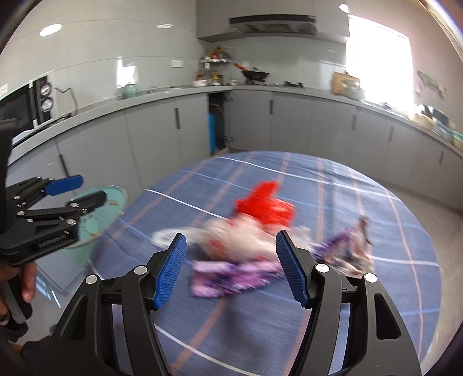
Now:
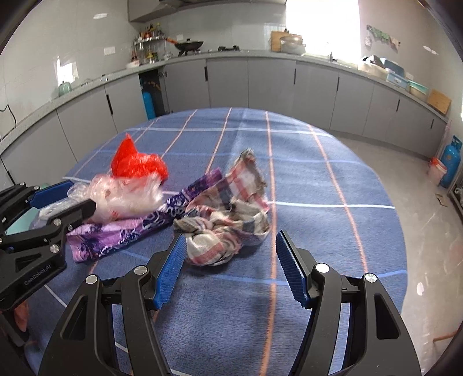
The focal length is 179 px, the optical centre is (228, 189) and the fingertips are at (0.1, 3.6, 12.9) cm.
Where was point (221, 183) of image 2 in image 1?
[345, 240]
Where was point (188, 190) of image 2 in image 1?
[327, 244]
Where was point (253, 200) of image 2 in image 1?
[361, 254]
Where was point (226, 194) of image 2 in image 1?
[347, 248]
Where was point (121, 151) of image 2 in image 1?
[258, 193]
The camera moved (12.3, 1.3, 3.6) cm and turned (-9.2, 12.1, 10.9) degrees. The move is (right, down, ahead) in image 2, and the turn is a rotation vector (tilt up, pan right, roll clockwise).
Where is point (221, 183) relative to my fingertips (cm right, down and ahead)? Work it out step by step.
Match in image 1: (345, 240)
Lens distortion: too large to triangulate
Depth by eye ≈ 18.3 cm
Right of the camera = (x - centre x) · depth / focal length = (221 - 228) · 18.3 / 179 = -0.7 cm
Down from the camera = (y - centre y) · depth / focal length = (183 - 189) · 18.3 / 179 = -0.6 cm
From the fingertips = (right, down, depth) - fingertips = (-0.7, -0.6, 18.3) - (0.1, 3.6, 12.9) = (-0.8, -4.2, 5.4) cm
Between the fingers? no
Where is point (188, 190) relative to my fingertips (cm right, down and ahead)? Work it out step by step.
Match in image 1: (327, 244)
Lens distortion: too large to triangulate
Depth by eye ≈ 17.4 cm
Right of the camera = (x - centre x) · depth / focal length = (188 - 228) · 17.4 / 179 = -3.9 cm
Down from the camera = (y - centre y) · depth / focal length = (190 - 189) · 17.4 / 179 = 0.1 cm
From the fingertips = (right, down, depth) - fingertips = (-3.9, 0.1, 17.4) - (0.1, 3.6, 12.9) = (-4.0, -3.5, 4.5) cm
Between the fingers? no
